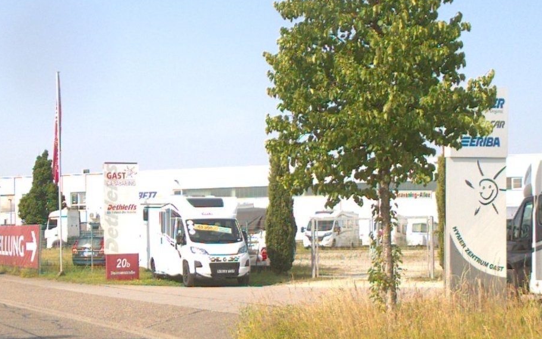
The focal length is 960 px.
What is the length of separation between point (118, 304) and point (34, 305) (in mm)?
2678

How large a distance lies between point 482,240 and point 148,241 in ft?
60.5

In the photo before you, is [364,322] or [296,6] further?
[296,6]

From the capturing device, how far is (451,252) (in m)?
17.5

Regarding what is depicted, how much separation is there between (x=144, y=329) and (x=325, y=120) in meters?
7.66

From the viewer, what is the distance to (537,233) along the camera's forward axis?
18381 millimetres

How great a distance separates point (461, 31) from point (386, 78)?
1140 millimetres

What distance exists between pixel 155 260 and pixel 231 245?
4.56 metres

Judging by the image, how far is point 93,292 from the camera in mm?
28329

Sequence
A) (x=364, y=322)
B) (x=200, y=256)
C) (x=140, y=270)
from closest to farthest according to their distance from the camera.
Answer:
1. (x=364, y=322)
2. (x=200, y=256)
3. (x=140, y=270)

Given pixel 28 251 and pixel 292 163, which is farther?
pixel 28 251

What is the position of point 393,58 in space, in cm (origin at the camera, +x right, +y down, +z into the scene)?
(133, -115, 1072)

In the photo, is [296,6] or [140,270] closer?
[296,6]

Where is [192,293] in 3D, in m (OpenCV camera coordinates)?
(-2.16, 3.25, 26.32)

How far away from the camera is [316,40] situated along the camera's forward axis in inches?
460

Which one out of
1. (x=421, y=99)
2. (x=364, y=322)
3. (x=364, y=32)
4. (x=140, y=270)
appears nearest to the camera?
(x=364, y=322)

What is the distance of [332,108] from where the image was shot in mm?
11988

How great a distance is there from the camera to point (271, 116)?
40.3 feet

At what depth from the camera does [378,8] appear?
11.6 meters

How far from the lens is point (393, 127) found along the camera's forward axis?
11.1 metres

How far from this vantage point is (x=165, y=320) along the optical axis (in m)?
18.8

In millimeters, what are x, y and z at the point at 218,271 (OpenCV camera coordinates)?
(-1607, 2976, 29344)

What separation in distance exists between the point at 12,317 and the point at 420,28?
41.1 feet
